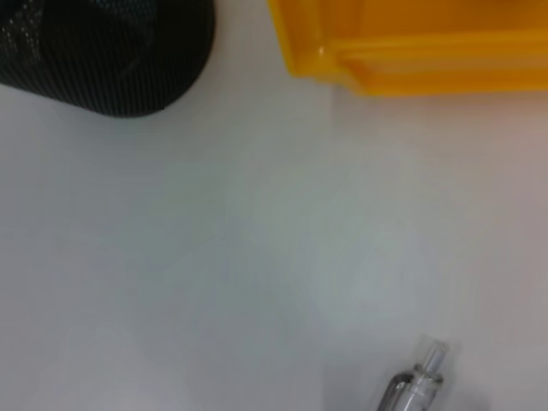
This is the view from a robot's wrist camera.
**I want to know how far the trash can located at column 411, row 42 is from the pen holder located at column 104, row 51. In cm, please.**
approximately 9 centimetres

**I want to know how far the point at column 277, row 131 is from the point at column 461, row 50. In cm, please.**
approximately 9 centimetres

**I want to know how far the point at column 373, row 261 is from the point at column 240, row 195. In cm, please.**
approximately 6 centimetres

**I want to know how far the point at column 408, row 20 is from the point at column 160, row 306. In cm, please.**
approximately 15 centimetres

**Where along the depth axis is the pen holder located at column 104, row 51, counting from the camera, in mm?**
approximately 166 millimetres

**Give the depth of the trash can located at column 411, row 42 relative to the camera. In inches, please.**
approximately 5 inches

